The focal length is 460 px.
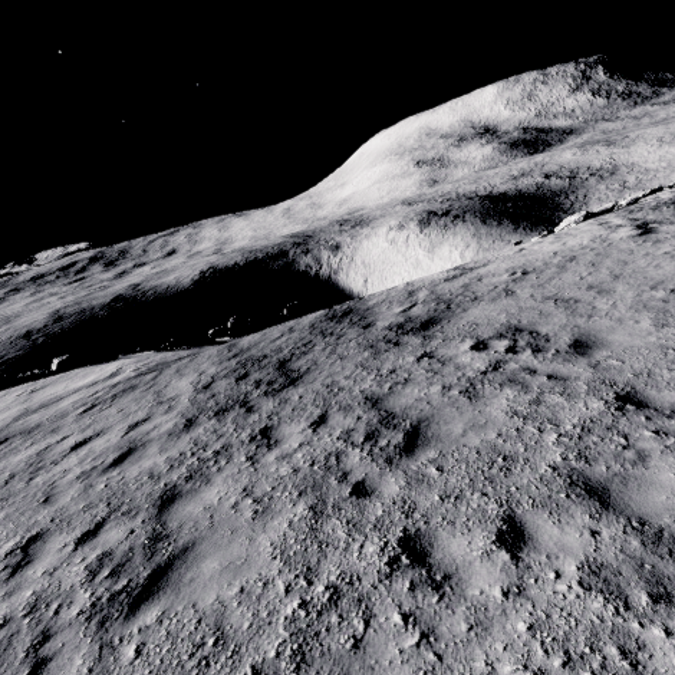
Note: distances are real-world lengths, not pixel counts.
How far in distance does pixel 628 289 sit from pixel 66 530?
12.8 meters

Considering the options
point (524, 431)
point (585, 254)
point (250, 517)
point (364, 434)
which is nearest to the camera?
point (250, 517)

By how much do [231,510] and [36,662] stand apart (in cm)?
269

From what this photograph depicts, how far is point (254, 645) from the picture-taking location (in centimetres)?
428

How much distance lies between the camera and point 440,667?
3.83m

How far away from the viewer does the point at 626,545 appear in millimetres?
4662

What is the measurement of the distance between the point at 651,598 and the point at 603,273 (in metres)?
11.1

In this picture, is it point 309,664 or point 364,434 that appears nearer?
point 309,664

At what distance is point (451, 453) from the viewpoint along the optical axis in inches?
264

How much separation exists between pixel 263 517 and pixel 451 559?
2.52 m

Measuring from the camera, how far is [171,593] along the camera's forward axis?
511 centimetres

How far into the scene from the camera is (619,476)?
560 centimetres

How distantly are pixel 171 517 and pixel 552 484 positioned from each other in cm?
512

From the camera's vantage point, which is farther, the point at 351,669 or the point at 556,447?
the point at 556,447

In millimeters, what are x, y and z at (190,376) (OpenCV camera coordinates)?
(-4359, 1184, 13093)

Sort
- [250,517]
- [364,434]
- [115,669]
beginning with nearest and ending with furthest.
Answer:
[115,669]
[250,517]
[364,434]

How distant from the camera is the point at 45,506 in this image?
7.65 meters

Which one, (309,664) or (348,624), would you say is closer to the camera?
(309,664)

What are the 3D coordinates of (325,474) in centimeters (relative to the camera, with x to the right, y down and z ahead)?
(-21, 205, 681)

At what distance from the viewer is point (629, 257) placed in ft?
47.1

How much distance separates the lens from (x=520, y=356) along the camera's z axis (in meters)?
9.34

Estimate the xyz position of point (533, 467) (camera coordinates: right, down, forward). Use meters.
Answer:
(2.42, 1.65, 6.04)

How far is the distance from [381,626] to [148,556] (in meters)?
3.29
